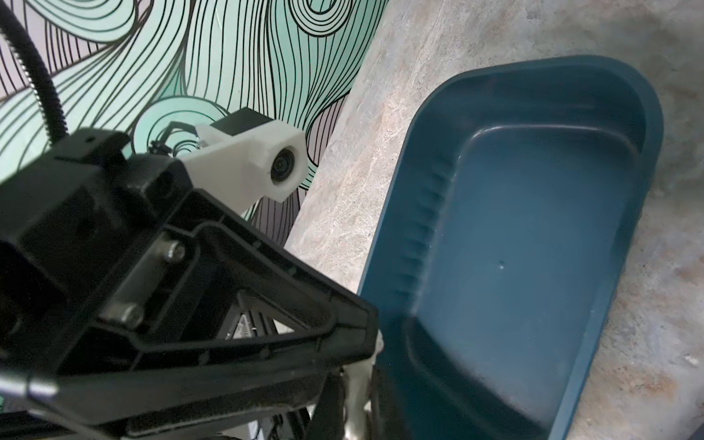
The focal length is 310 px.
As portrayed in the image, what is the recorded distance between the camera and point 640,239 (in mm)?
186

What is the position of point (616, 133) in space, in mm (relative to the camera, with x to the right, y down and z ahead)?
(174, -54, 199)

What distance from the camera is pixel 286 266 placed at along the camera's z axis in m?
0.107

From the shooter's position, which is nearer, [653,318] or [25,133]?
[653,318]

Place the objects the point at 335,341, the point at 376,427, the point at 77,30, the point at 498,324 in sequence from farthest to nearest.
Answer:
the point at 77,30 → the point at 498,324 → the point at 335,341 → the point at 376,427

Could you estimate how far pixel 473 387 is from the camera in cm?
24.6

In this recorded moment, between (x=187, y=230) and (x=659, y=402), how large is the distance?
0.803 ft

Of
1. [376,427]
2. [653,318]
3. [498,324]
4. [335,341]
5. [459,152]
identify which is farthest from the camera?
[459,152]

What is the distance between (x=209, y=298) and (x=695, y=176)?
0.257m

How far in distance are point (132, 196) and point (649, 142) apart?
210mm

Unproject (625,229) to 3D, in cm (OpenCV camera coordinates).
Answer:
(12.6, 0.4, 14.2)

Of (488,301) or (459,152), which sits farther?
(459,152)

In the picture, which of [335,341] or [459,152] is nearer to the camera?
[335,341]

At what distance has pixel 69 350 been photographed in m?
0.074

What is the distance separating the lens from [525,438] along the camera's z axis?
0.212m

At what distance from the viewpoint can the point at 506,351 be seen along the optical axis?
232 mm

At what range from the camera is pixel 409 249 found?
0.937 ft

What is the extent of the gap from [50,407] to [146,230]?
4.5 centimetres

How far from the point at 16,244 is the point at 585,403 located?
0.269 metres

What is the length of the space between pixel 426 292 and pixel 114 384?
0.254m

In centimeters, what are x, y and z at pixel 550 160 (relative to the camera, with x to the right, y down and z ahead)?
(14.9, -4.2, 23.0)

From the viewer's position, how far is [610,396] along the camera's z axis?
0.184 metres

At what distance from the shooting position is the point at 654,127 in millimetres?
139
